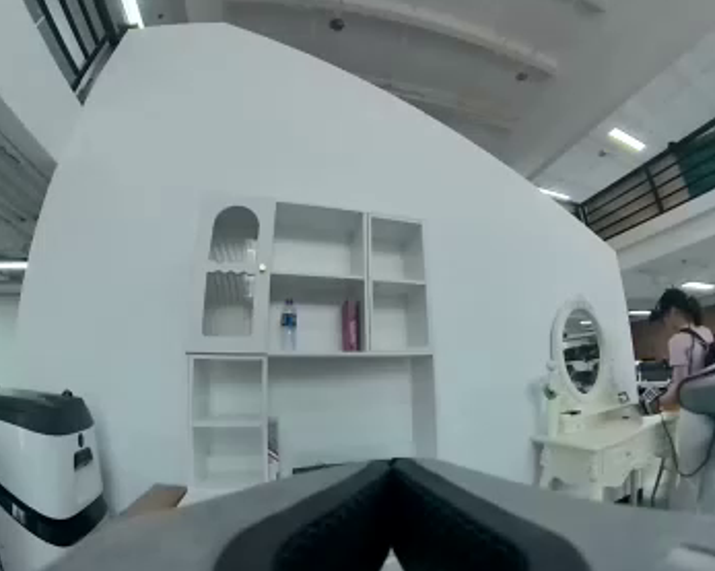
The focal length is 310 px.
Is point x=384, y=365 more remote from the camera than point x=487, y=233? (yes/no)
No.
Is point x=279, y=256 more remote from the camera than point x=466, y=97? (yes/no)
No.
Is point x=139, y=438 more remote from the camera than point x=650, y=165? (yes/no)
No.
